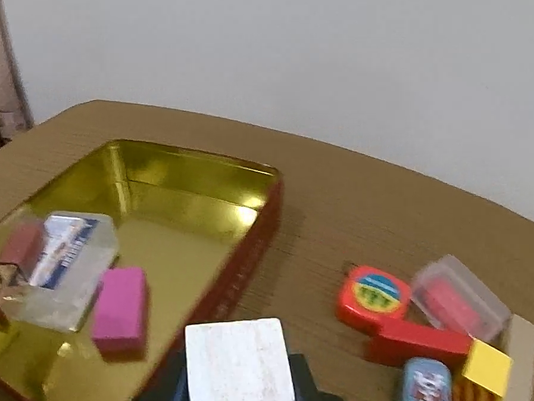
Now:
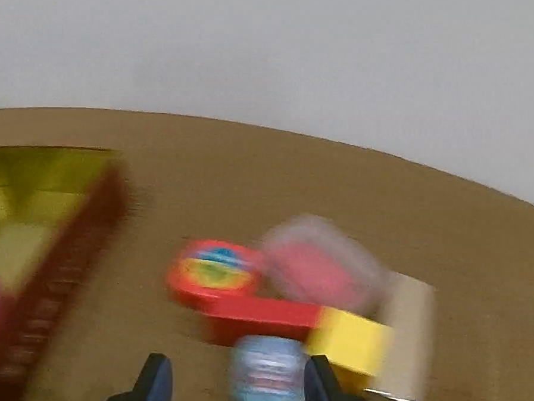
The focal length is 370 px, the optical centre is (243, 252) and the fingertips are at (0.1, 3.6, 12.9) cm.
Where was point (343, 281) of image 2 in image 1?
[475, 316]
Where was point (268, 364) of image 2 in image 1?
[430, 383]
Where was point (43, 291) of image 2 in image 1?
[221, 296]
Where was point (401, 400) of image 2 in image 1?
out of view
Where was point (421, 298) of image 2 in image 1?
[530, 336]
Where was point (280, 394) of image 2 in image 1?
out of view
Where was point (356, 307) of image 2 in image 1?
[487, 339]
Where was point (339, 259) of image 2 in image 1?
[472, 297]
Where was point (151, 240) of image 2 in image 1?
[305, 259]
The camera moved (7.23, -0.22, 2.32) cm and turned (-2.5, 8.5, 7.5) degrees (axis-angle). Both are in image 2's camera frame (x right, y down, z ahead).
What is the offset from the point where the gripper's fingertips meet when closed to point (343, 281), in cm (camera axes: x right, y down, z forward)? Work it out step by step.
In image 1: (475, 316)
Lens distortion: too large to triangulate
Estimated depth ≈ 21.8 cm
Right of the camera ≈ 6.1 cm
Down from the camera ≈ 1.7 cm
Offset = (right, down, depth) - fingertips = (6.1, 1.7, 21.8) - (0.1, 3.6, 12.9) = (6.0, -1.9, 8.9) cm
Between the fingers? no
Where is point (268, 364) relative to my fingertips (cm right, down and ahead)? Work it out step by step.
In image 1: (430, 383)
Lens distortion: too large to triangulate
Estimated depth ≈ 17.2 cm
Right of the camera ≈ 1.2 cm
Down from the camera ≈ 5.4 cm
Offset = (right, down, depth) - fingertips = (1.2, 5.4, 17.2) - (0.1, 3.6, 12.9) = (1.1, 1.8, 4.3) cm
Between the fingers? no
